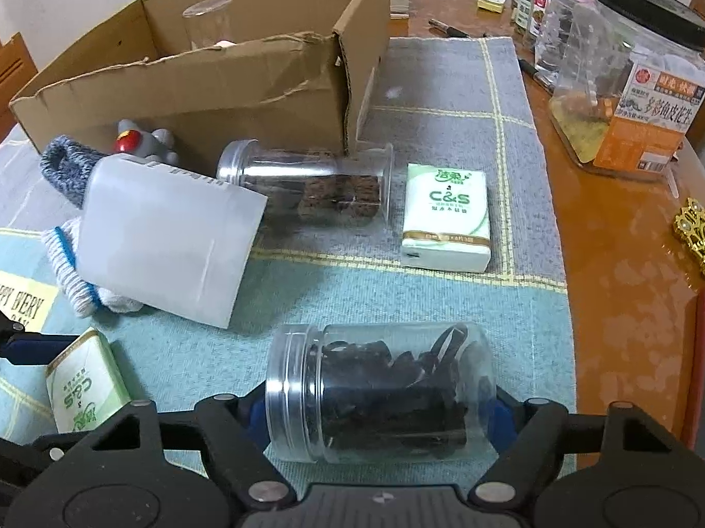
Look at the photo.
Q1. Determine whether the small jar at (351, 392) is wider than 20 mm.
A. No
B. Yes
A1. B

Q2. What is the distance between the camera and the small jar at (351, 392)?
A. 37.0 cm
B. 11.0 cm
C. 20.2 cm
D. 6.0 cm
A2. B

